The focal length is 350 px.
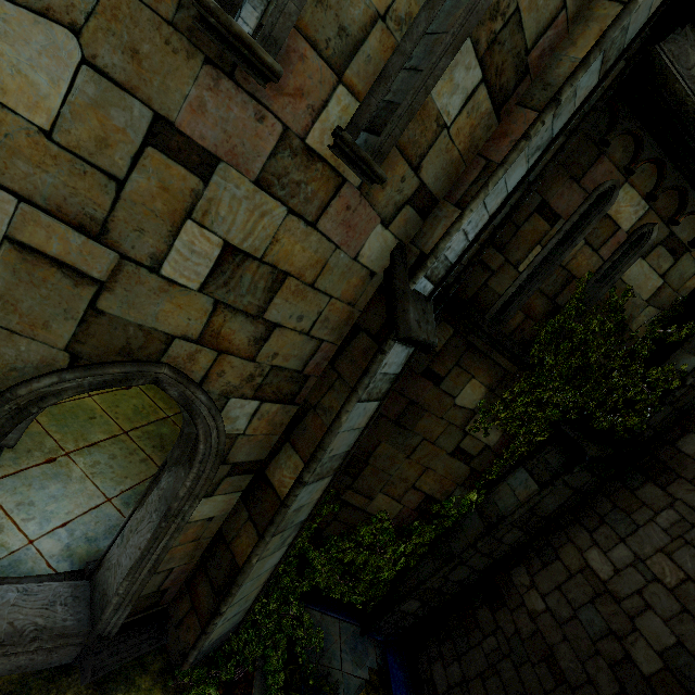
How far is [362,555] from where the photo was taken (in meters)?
6.18

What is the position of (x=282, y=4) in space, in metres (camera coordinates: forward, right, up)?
(2.03, -0.38, 2.00)

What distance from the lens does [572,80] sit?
9.80 ft

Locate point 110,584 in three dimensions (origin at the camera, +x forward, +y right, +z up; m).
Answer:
(4.15, -2.84, -2.84)

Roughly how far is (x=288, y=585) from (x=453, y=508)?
3.22 meters

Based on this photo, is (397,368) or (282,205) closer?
(282,205)

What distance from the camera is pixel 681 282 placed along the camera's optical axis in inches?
219

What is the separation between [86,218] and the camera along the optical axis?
87.1 inches

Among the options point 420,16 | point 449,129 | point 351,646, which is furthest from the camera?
point 351,646

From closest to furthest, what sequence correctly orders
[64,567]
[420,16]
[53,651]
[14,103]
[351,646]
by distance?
[14,103] → [420,16] → [53,651] → [64,567] → [351,646]

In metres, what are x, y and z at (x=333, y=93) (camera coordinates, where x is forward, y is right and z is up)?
(2.37, -0.09, 1.73)

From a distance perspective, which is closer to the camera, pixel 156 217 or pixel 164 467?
pixel 156 217

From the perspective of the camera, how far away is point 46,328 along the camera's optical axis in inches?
94.4

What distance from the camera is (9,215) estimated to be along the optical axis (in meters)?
2.11

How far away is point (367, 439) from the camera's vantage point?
229 inches

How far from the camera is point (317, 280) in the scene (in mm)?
3152

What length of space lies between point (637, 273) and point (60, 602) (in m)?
9.16

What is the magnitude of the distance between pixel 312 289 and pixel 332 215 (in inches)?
26.3

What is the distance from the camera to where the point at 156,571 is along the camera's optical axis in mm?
4195

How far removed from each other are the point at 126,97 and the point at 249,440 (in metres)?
3.09

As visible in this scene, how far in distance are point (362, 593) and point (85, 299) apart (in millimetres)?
6819

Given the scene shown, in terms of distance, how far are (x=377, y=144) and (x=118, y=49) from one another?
5.56 ft

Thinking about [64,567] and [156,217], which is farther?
[64,567]
